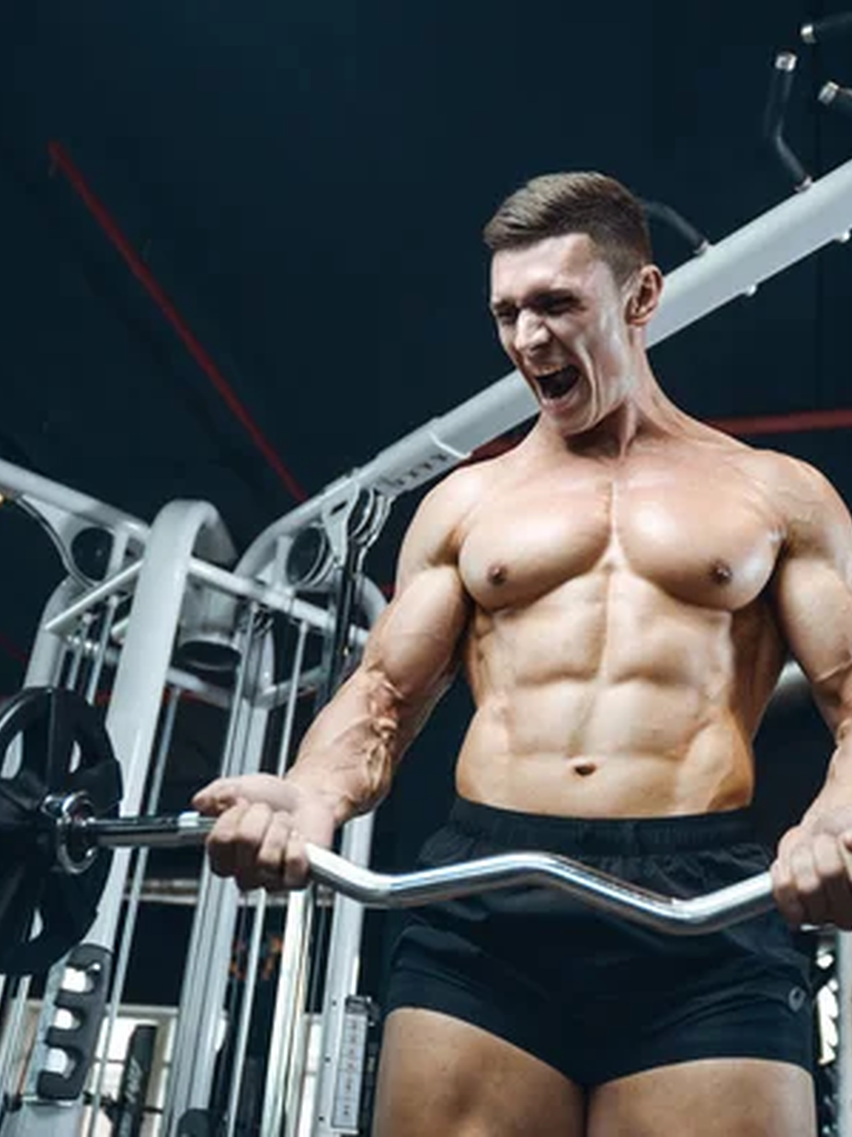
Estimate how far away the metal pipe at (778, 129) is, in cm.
272.5
